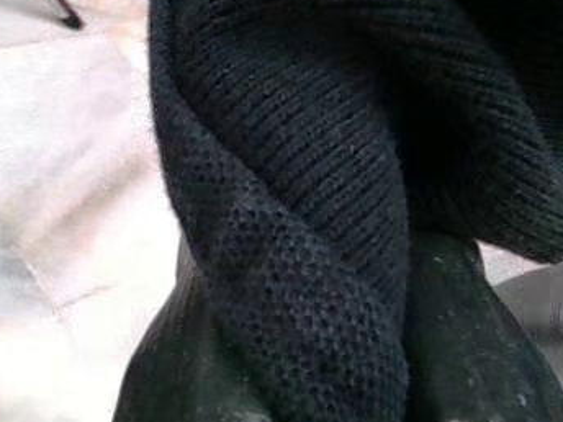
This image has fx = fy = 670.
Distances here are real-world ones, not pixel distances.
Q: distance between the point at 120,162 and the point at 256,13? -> 100.2 cm
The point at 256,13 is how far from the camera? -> 6.2 cm
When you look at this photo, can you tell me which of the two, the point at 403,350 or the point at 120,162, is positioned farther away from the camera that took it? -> the point at 120,162
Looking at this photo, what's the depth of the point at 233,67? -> 6.2 cm
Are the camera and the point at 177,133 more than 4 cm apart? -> yes
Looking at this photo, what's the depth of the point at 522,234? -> 7.2 cm
